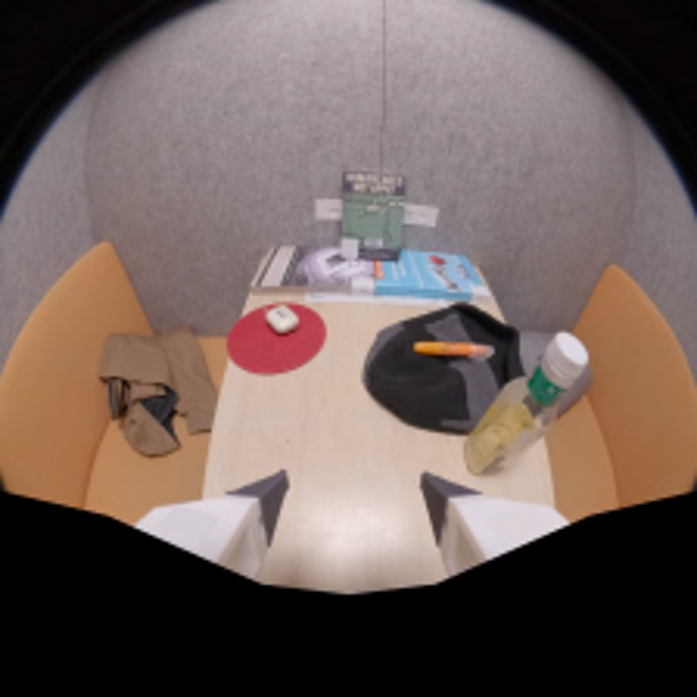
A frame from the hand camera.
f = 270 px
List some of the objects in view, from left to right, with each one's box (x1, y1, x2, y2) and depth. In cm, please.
1. brown jacket: [100, 330, 218, 454], 58.5 cm
2. red round mat: [227, 302, 327, 373], 43.6 cm
3. green sign: [342, 171, 405, 261], 54.1 cm
4. black cap: [364, 302, 523, 433], 35.2 cm
5. blue magazine: [373, 249, 492, 302], 57.4 cm
6. orange pen: [414, 342, 495, 361], 38.0 cm
7. clear plastic bottle: [464, 333, 588, 473], 20.4 cm

